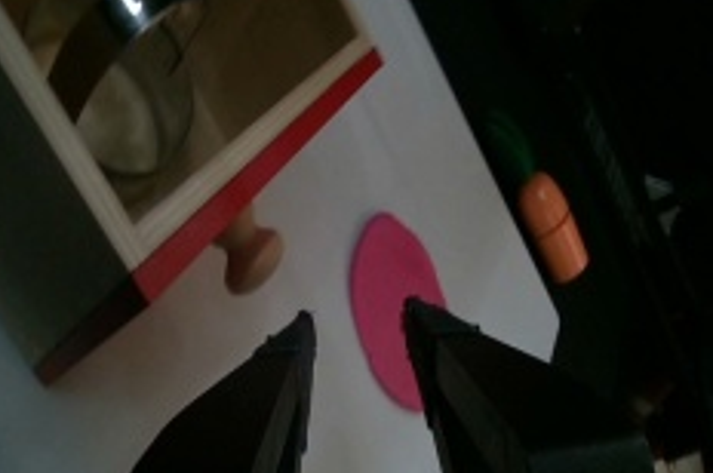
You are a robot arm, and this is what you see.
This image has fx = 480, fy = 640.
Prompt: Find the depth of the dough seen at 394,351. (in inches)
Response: The dough seen at 394,351 appears at a camera distance of 10.3 in.

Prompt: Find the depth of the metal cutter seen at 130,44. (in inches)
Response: The metal cutter seen at 130,44 appears at a camera distance of 4.7 in.

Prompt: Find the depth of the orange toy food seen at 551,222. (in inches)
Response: The orange toy food seen at 551,222 appears at a camera distance of 16.1 in.

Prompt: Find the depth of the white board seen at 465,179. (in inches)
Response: The white board seen at 465,179 appears at a camera distance of 14.6 in.

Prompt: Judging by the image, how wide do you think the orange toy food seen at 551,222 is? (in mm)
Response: In reality, the orange toy food seen at 551,222 is 36 mm wide.

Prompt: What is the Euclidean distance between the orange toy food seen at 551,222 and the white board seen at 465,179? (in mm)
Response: The 3D distance between the orange toy food seen at 551,222 and the white board seen at 465,179 comes to 95 mm.

